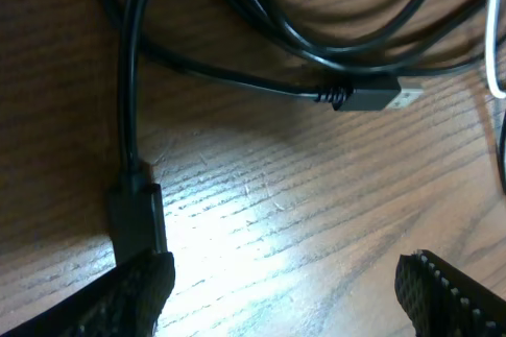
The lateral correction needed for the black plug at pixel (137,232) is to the left.
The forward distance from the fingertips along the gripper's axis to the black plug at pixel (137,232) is 0.5 in.
